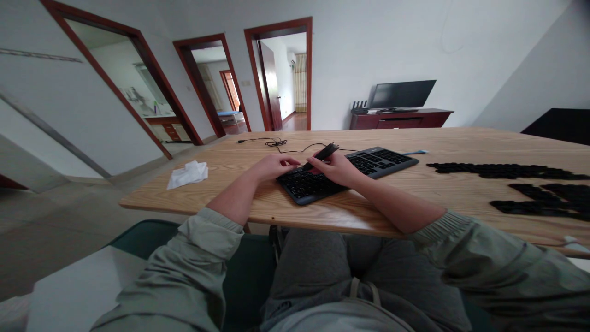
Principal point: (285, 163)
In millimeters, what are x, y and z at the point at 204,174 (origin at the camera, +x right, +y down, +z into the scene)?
(-257, 45, 450)

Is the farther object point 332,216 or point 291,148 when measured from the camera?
point 291,148

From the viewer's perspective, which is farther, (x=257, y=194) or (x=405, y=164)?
(x=405, y=164)

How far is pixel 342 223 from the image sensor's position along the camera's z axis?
0.268m

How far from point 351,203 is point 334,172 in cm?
10.1

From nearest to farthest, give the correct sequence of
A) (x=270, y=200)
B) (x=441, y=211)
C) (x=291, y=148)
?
(x=441, y=211) < (x=270, y=200) < (x=291, y=148)

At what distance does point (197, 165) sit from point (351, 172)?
48.7 centimetres

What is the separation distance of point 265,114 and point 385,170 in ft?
8.930

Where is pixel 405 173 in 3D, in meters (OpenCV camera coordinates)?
(0.329, 0.033, 0.391)

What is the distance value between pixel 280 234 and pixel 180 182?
441 mm

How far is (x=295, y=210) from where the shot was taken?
0.297 meters

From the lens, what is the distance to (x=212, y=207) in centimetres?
26.1

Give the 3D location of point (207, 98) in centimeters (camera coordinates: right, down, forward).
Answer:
(-151.6, -166.9, 274.9)

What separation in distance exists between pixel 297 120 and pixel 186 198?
6293 millimetres

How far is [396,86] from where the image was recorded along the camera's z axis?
193.5 centimetres

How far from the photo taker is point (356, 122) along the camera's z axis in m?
2.139

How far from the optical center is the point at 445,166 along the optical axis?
1.308ft

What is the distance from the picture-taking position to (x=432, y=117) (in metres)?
1.937

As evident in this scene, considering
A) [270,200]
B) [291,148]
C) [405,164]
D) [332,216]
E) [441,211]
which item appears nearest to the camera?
[441,211]

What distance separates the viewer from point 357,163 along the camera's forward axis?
431mm

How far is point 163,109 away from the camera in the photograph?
9.705 ft

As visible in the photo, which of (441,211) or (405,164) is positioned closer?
(441,211)

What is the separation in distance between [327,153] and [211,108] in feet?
10.821
